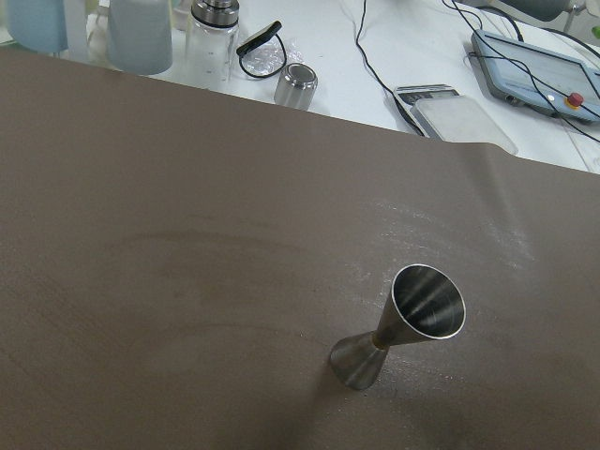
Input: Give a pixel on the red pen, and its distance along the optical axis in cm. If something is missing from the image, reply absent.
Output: absent
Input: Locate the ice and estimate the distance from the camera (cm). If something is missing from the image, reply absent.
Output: absent
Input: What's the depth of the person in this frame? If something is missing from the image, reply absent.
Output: absent
Input: From the camera, how far is the jigger? If something is missing from the image, reply absent.
Output: approx. 25.2 cm
